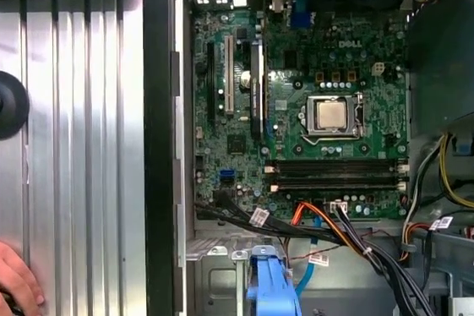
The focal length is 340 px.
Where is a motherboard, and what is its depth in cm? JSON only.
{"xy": [300, 94], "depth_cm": 38.4}
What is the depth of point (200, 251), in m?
0.273
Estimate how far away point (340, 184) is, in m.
0.376
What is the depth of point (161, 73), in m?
0.229
